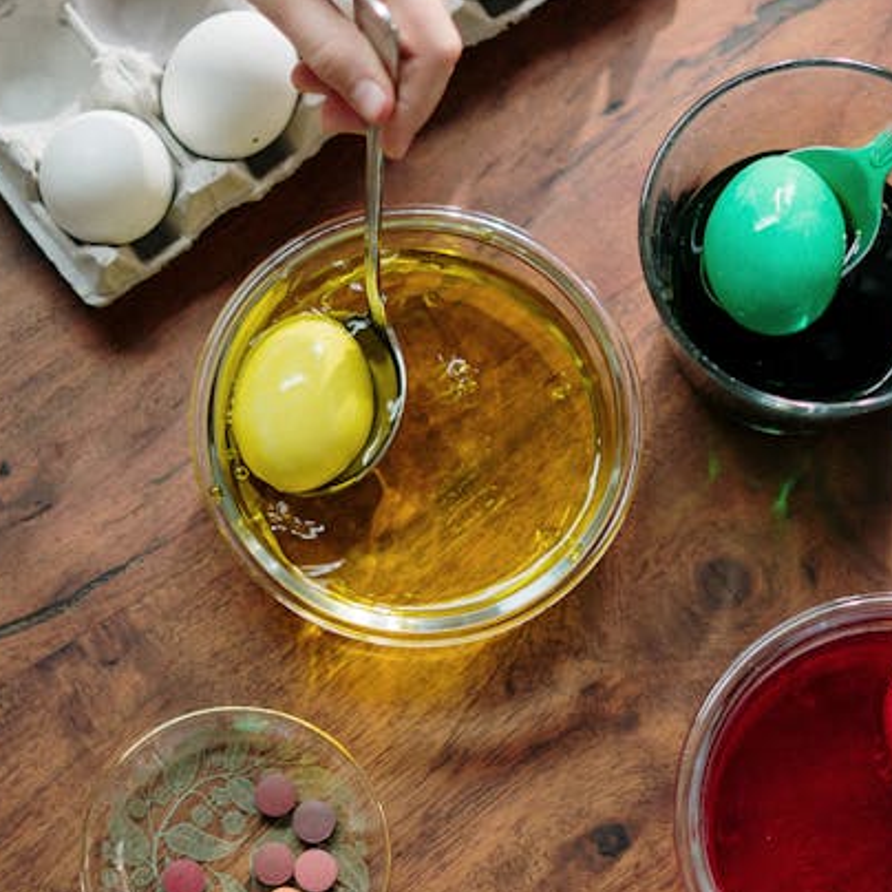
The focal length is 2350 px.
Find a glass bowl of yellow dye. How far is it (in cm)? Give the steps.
Location: (455, 447)
Edges: (363, 639), (511, 228)
Apparent span = sqrt((511 - 363)**2 + (639 - 228)**2) = 437 px
Real span ~ 13.8 cm
Distance from the camera = focal length * real span / apparent span = 2350 * 13.8 / 437 = 74.2 cm
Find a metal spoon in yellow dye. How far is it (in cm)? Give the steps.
Location: (323, 356)
Edges: (296, 491), (387, 9)
Apparent span = sqrt((387 - 296)**2 + (491 - 9)**2) = 491 px
Real span ~ 14.8 cm
Distance from the camera = focal length * real span / apparent span = 2350 * 14.8 / 491 = 70.8 cm
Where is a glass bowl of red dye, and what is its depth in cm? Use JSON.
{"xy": [886, 855], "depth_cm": 72.4}
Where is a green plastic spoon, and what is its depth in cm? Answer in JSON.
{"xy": [771, 195], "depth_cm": 69.4}
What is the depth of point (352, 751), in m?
0.73
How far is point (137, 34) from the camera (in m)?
0.76
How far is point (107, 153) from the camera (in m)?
0.71
